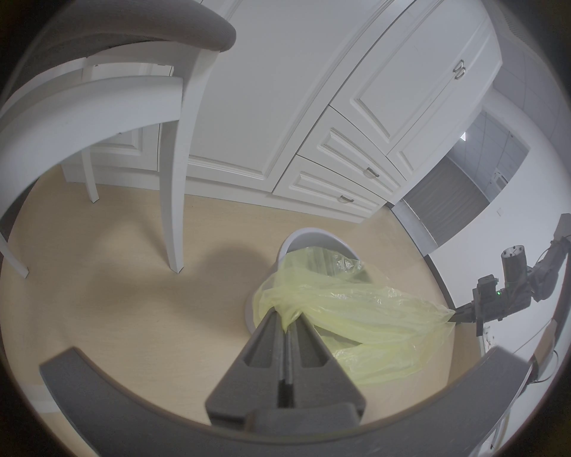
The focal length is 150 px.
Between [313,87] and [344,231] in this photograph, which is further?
[344,231]

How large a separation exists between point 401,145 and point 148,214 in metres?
1.00

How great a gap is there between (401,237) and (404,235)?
0.862 ft

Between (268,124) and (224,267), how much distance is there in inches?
16.17

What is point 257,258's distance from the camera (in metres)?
0.47

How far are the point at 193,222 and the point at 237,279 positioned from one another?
0.22 metres

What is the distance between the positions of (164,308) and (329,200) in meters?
0.75

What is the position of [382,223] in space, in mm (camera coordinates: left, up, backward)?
(-1026, 53, -1456)

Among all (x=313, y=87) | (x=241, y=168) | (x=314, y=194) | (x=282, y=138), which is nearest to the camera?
(x=313, y=87)

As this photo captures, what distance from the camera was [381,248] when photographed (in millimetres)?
1041

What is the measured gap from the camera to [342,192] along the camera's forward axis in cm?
70.9

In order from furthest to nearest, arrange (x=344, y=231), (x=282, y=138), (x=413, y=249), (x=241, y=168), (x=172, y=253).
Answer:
1. (x=413, y=249)
2. (x=344, y=231)
3. (x=241, y=168)
4. (x=282, y=138)
5. (x=172, y=253)

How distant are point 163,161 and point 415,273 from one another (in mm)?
1819

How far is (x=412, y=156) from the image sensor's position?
0.61 m

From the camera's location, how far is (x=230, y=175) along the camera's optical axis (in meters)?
0.47

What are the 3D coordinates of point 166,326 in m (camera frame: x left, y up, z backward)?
(0.251, -0.206, -0.239)

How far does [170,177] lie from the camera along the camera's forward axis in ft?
0.49

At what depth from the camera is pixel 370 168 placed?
0.61 metres

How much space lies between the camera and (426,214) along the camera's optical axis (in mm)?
4760

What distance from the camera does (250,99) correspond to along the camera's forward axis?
30.4 centimetres

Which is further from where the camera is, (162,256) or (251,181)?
(251,181)

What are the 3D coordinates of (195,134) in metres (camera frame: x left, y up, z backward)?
(0.235, 0.248, -0.331)

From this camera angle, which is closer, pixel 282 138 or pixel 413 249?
pixel 282 138
